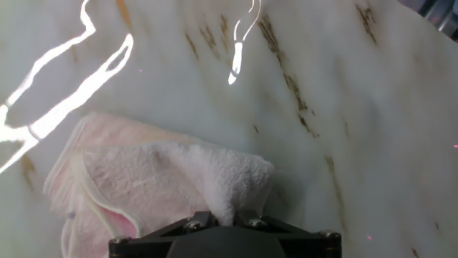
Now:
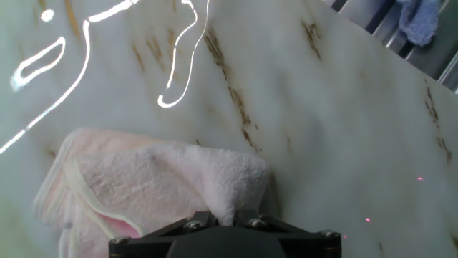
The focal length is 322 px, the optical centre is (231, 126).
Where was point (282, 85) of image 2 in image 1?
[338, 71]
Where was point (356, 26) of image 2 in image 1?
[409, 10]
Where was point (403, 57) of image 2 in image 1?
[456, 41]
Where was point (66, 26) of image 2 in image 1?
[116, 15]
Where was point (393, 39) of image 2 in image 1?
[445, 23]
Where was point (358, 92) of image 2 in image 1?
[414, 77]
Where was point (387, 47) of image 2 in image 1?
[440, 31]
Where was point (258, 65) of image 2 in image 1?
[313, 51]
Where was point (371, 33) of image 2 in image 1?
[423, 16]
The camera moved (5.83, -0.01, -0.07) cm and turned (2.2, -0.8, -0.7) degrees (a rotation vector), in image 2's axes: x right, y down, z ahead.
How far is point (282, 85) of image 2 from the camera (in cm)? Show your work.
Match in image 1: (338, 71)
Lens distortion: small
Corrected for the turn = (338, 71) rotated by (-2.2, 0.8, 0.7) degrees = (343, 85)
Parallax in x = 343 − 282 = 61 px
Pixels from centre = 343 − 231 = 112 px
Depth = (focal length × move right − pixels from centre × move ahead) ÷ parallax = (322 × 5.83 − 112 × (-0.07)) ÷ 61 = (1877.26 − (-7.84)) ÷ 61 = 1885.1 ÷ 61 = 30.9 cm
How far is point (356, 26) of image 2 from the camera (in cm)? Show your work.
Match in image 1: (409, 10)
Lens distortion: small
Corrected for the turn = (409, 10) rotated by (-2.2, 0.8, 0.7) degrees = (414, 25)
Parallax in x = 414 − 356 = 58 px
Pixels from centre = 414 − 231 = 183 px
Depth = (focal length × move right − pixels from centre × move ahead) ÷ parallax = (322 × 5.83 − 183 × (-0.07)) ÷ 58 = (1877.26 − (-12.81)) ÷ 58 = 1890.07 ÷ 58 = 32.6 cm
